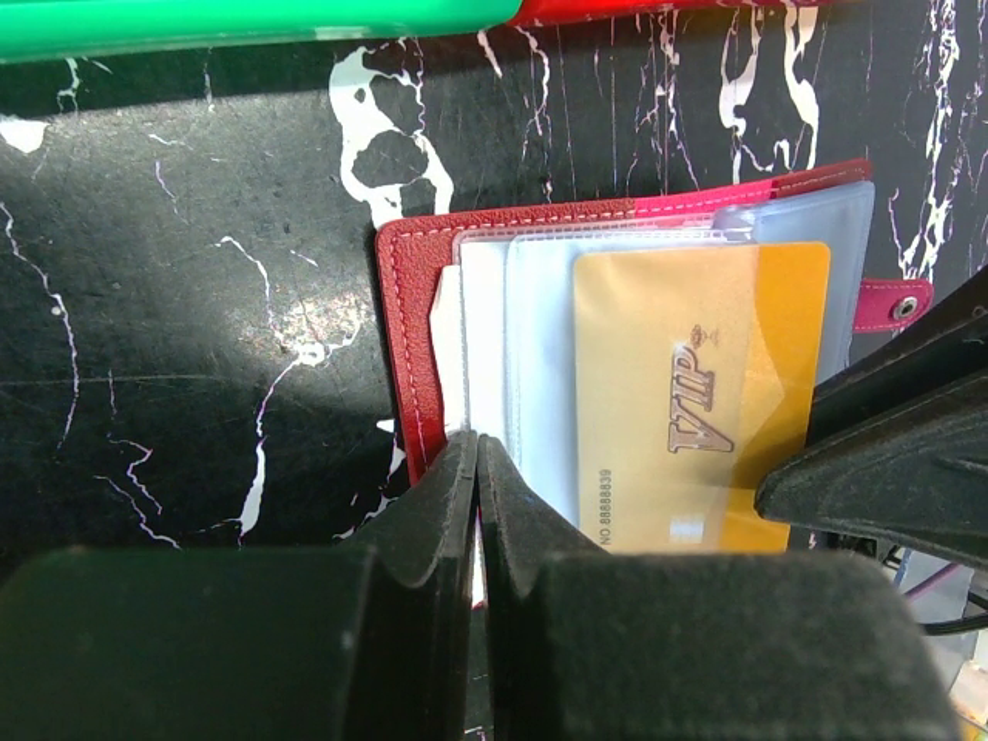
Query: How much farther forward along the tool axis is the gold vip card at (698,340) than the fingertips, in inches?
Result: Approx. 0.4 inches.
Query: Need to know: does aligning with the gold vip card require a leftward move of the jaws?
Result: No.
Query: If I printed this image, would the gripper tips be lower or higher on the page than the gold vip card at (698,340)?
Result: Lower.
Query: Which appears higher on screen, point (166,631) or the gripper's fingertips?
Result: The gripper's fingertips.
